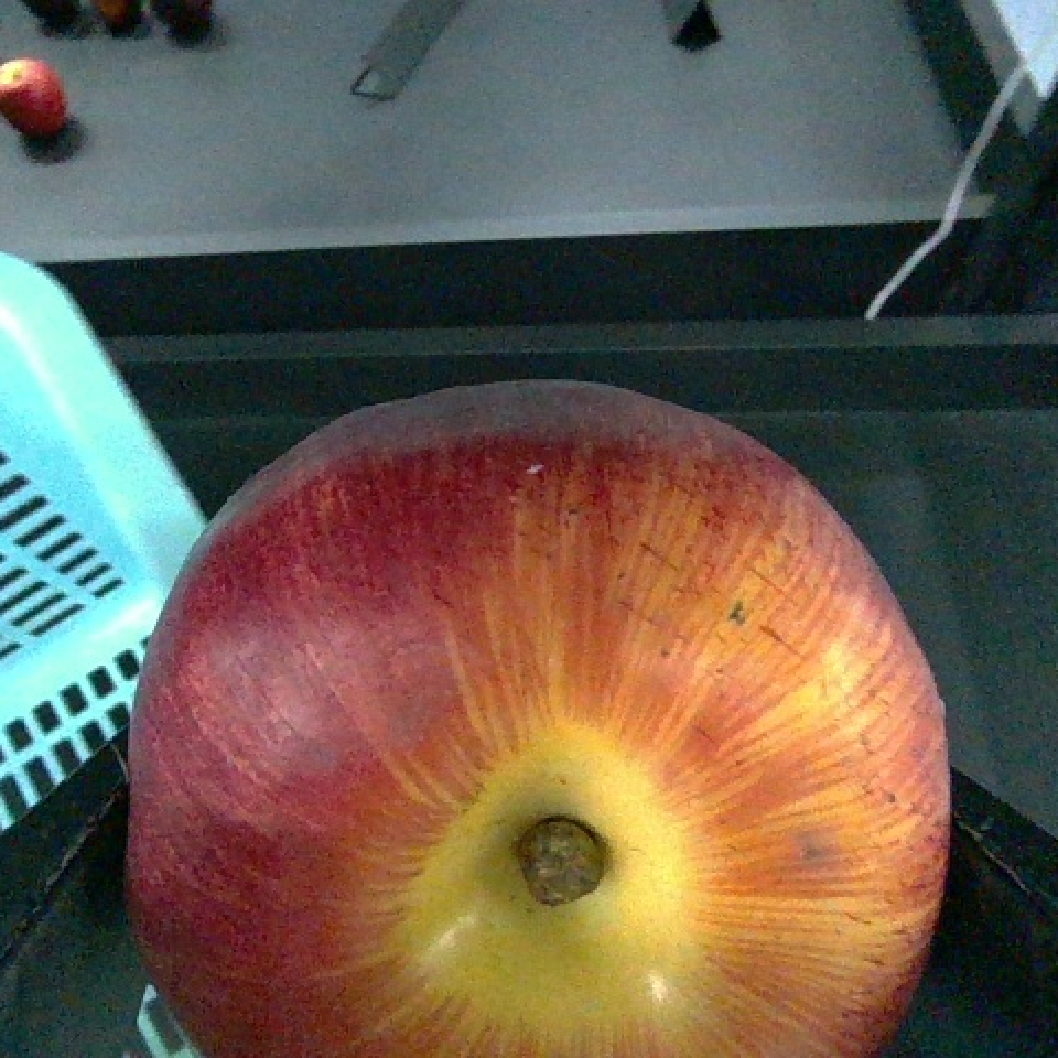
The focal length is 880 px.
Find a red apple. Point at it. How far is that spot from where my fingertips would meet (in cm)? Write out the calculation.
Where the fingertips would meet: pixel (508, 736), depth ≈ 10.0 cm
Red apple: pixel (538, 730), depth ≈ 6.2 cm
Forward = object depth − fingertip depth = 6.2 − 10.0 = -3.8 cm
Right of the fingertips ≈ -0.1 cm
Down from the fingertips ≈ -0.9 cm
Total distance = √(forward² + right² + down²) = √((-3.8)² + (-0.1)² + (-0.9)²) = 3.9 cm
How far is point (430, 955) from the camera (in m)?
0.065
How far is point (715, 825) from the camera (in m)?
0.063
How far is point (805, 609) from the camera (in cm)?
6.5
